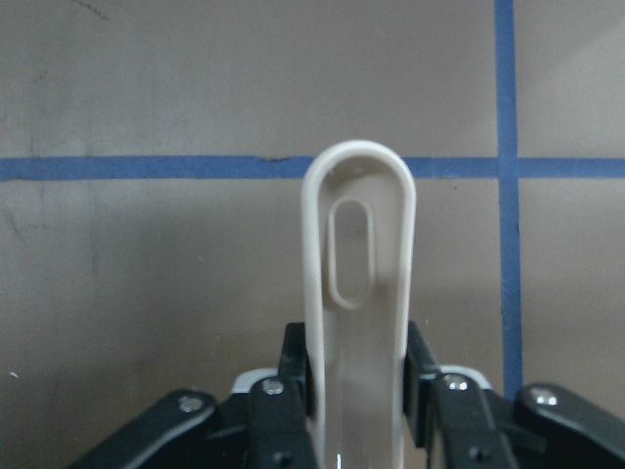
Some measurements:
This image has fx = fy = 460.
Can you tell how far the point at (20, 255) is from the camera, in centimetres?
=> approx. 19.3 cm
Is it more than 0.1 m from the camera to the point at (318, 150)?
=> yes
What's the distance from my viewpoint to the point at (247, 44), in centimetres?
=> approx. 20.3 cm
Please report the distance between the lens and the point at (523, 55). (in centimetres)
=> approx. 21.7 cm
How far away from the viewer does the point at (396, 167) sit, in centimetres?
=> approx. 13.3 cm
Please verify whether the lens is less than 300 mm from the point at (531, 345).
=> yes
